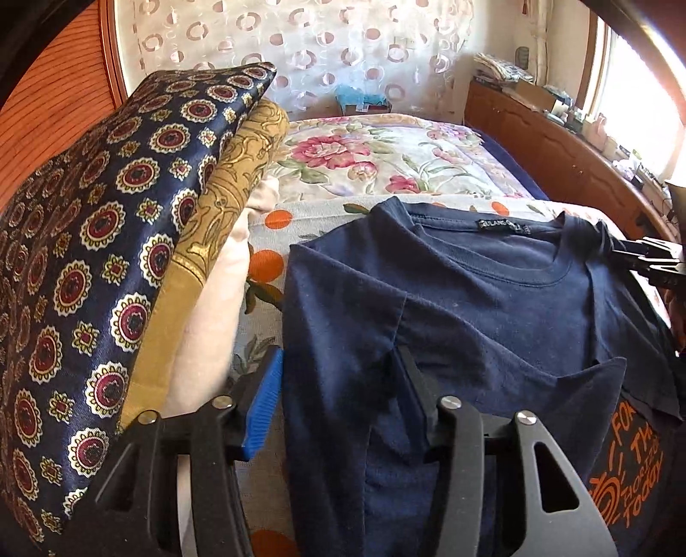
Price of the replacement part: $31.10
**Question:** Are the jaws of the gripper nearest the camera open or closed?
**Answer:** The gripper's jaws are open.

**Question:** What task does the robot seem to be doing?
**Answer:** Folding a T-shirt

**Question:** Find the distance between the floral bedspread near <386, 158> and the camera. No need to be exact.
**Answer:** about 30 inches

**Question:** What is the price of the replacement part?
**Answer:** The replacement part costs $31.10.

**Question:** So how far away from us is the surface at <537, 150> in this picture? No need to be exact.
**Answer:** about 41 inches

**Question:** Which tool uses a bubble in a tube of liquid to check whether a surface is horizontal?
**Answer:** A spirit level

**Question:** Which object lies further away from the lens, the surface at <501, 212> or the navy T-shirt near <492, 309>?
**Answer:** the surface at <501, 212>

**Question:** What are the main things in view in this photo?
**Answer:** T-shirt, bed, patterned fabric, curtain, wooden cabinet, grippers

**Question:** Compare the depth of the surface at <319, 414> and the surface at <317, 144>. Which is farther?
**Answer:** the surface at <317, 144>

